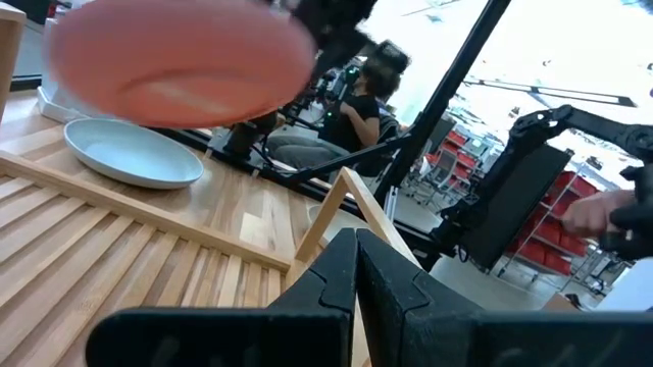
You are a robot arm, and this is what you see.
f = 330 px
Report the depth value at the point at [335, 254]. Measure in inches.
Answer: 3.3 inches
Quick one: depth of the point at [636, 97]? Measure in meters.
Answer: 3.655 meters
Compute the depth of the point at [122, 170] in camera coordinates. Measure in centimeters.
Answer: 44.6 centimeters
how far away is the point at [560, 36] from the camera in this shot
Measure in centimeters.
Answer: 382.5 centimeters
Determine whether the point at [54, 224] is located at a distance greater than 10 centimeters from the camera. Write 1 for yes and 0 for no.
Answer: 1
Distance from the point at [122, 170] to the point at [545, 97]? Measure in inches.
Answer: 193.8 inches
